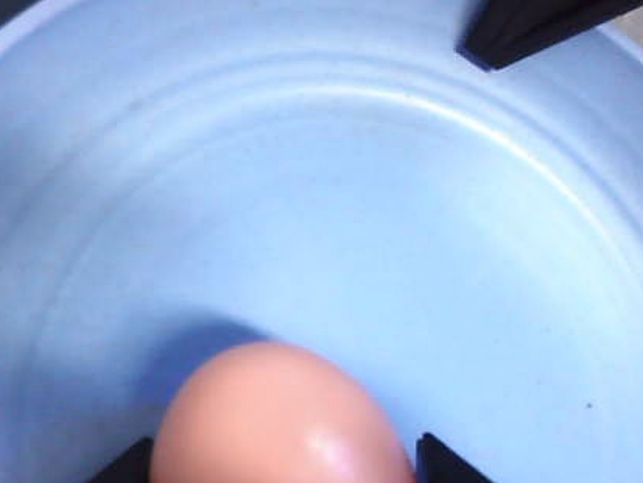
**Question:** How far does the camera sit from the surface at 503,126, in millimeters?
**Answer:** 168 mm

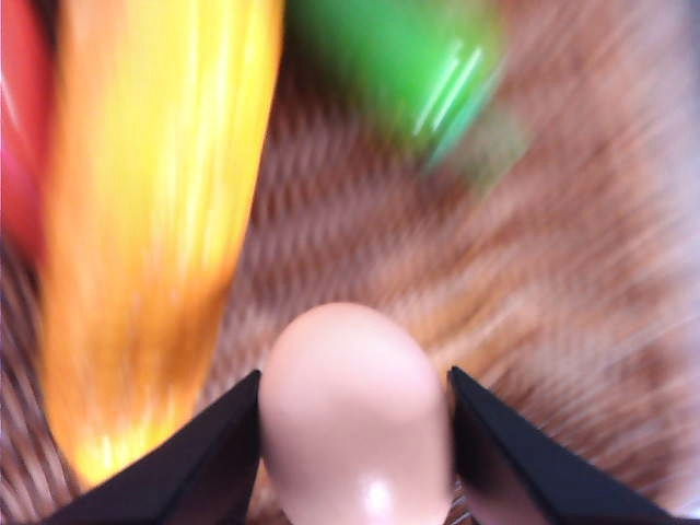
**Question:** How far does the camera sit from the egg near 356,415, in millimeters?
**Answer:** 97 mm

